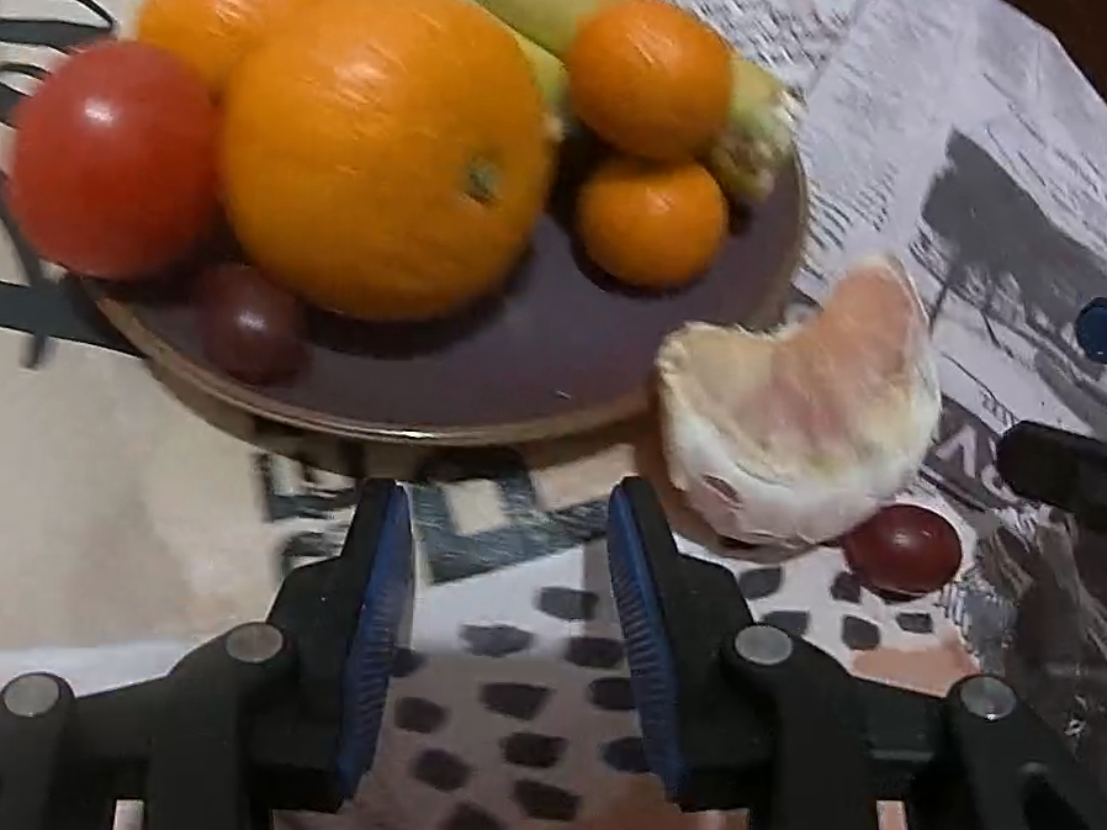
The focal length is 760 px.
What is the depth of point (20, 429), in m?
0.139
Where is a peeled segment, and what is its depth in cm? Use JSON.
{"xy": [789, 434], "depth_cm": 13.4}
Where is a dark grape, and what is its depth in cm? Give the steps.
Pixel: (248, 317)
Edge pixels: (248, 267), (253, 384)
Size in the image = sqrt((253 - 248)^2 + (384 - 267)^2) = 117 px
Physical size: about 2.2 cm
Distance = focal length * physical size / size in the image = 760 * 2.2 / 117 = 14.3 cm
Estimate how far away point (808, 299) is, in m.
0.189
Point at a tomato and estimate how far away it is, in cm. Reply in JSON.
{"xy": [111, 160], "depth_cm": 12.1}
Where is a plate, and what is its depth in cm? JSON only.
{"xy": [556, 355], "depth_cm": 15.9}
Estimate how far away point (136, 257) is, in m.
0.131
